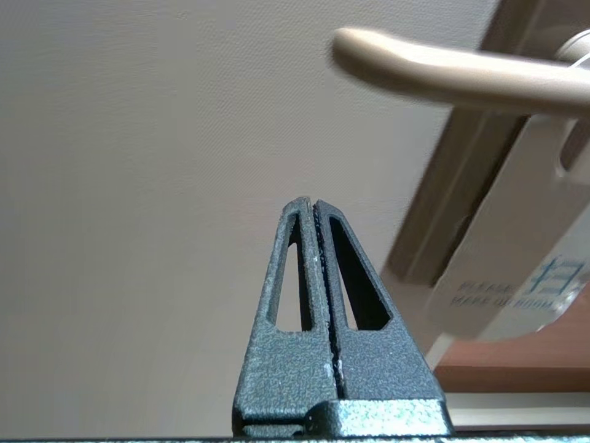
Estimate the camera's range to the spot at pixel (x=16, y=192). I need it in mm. Roughly 201 mm from the viewpoint.
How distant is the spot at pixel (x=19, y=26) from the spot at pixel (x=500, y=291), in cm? Best guess: 26.3 cm.
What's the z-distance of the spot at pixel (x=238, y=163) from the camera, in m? Roughly 0.217 m from the viewpoint.
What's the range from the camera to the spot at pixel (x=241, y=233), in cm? Around 24.5 cm.
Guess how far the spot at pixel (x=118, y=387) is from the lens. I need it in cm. 31.5 cm or so.
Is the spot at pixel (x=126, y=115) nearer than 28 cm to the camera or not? Yep.
